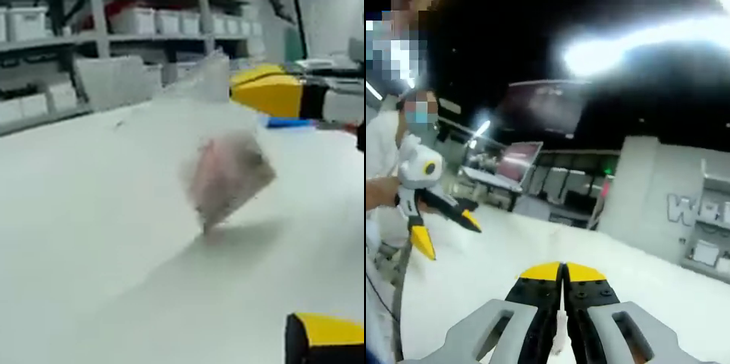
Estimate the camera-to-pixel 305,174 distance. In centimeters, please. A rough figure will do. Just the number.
41
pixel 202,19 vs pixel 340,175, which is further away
pixel 202,19
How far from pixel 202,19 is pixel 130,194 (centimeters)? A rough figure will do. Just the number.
383
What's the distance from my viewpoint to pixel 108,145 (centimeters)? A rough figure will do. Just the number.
72
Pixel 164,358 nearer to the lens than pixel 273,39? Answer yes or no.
yes
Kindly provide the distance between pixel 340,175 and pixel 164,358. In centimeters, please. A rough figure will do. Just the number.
32
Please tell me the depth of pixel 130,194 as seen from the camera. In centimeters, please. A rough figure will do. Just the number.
40
